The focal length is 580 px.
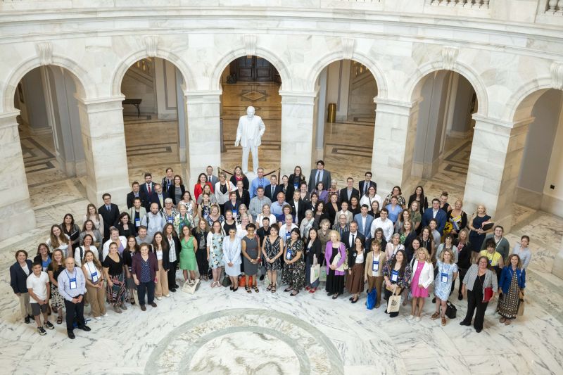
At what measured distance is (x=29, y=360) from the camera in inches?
367

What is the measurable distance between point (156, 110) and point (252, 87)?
6433 mm

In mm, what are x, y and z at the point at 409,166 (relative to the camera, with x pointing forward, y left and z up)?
(15344, -3404, 563)

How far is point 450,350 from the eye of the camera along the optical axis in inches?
388

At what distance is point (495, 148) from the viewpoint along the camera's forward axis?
12750 millimetres

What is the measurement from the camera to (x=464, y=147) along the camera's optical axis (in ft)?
65.8

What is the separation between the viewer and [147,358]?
31.1 feet

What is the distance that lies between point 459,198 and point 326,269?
655 centimetres

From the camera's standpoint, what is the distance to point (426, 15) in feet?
42.1

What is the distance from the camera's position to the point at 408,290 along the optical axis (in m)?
10.8

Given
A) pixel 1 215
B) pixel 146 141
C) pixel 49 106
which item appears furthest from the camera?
pixel 146 141

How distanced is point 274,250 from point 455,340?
11.8ft

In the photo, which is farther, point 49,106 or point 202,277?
point 49,106

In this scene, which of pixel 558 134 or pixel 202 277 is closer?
pixel 202 277

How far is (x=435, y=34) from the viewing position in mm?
12961

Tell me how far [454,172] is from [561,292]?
21.9ft

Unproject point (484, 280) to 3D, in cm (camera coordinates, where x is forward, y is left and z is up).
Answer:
(975, -344, -157)

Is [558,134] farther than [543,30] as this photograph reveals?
Yes

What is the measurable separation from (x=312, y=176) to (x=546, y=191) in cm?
649

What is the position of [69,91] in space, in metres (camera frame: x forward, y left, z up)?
(15.64, 5.76, 2.62)

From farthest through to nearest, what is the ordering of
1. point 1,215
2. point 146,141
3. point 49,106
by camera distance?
point 146,141 → point 49,106 → point 1,215

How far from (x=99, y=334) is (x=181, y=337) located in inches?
55.5

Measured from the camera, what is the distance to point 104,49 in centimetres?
1356
